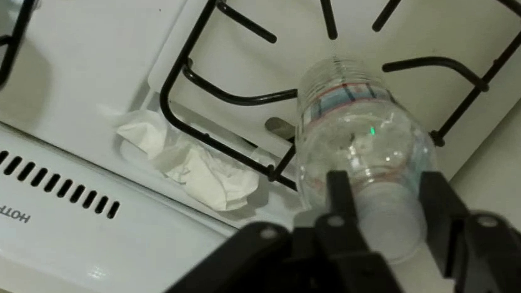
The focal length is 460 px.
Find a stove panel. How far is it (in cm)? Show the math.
Location: (43, 237)
Endpoints: (6, 289), (65, 155)
Size in pixels = √((65 - 6)² + (289 - 155)²) = 146 px
Physical size ≈ 12.0 cm
Distance from the camera = focal length · physical size / size in pixels = 460 · 12.0 / 146 = 37.8 cm
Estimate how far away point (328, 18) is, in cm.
37.3
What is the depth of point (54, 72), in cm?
38.9
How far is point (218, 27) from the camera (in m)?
0.378
